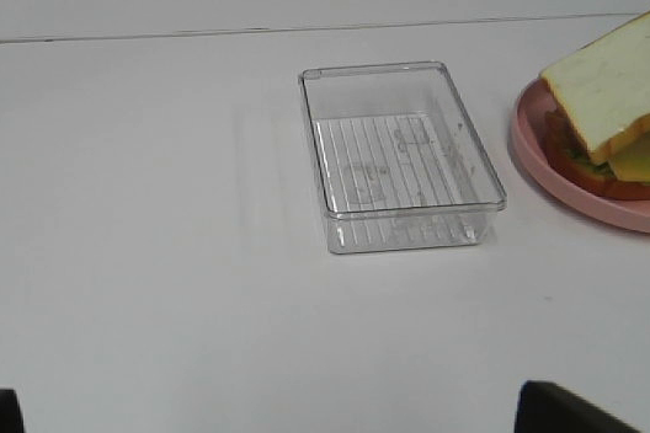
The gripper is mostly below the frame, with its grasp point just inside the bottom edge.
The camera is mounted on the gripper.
1. How far do the arm's fingertips sit from the plate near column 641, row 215, in inches?
17.5 inches
